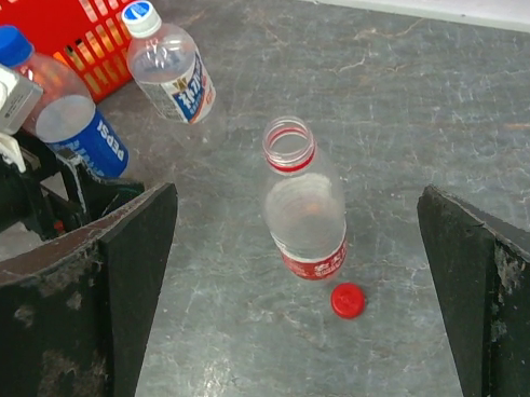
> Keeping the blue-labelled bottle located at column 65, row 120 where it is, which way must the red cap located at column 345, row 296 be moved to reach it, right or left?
left
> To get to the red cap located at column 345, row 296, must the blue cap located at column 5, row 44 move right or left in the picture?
right
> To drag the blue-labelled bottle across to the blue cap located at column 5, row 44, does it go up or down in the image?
up
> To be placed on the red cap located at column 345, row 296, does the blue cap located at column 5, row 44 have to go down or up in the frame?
down
